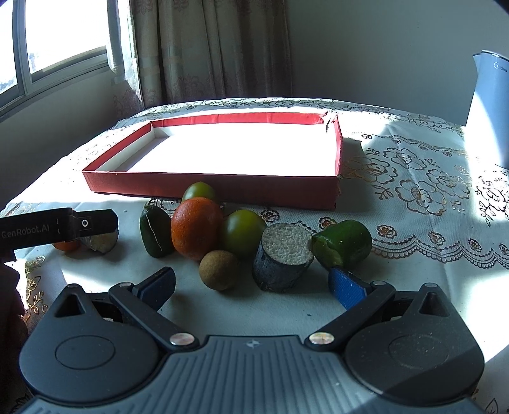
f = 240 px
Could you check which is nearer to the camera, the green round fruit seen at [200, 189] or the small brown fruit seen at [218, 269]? small brown fruit
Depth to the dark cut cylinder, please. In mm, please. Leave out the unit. 135
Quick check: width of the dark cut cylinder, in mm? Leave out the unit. 32
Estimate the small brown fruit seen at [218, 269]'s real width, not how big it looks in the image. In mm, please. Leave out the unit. 25
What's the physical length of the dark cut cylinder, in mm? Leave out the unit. 46
